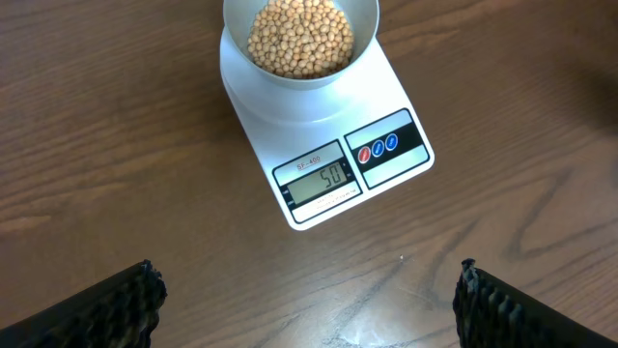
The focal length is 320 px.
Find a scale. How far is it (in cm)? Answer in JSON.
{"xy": [338, 138], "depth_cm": 28.8}
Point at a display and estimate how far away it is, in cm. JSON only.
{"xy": [326, 179], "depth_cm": 28.6}
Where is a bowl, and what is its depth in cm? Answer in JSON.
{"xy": [241, 25], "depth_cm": 25.6}
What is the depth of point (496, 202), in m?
0.309
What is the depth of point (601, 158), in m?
0.321
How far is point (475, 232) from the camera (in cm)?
30.3
